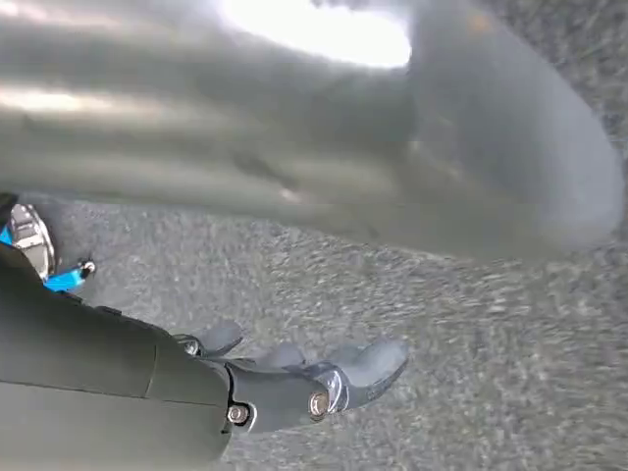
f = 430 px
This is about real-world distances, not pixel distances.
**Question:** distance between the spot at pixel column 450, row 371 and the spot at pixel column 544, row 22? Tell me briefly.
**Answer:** Around 23.6 inches.

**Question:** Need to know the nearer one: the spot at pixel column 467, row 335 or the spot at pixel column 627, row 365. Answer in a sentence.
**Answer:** That would be the spot at pixel column 627, row 365.

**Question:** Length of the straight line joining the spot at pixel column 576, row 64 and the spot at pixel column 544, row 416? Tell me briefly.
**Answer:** roughly 21.9 inches

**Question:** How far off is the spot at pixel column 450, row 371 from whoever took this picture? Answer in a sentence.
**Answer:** The depth is 32.3 inches.

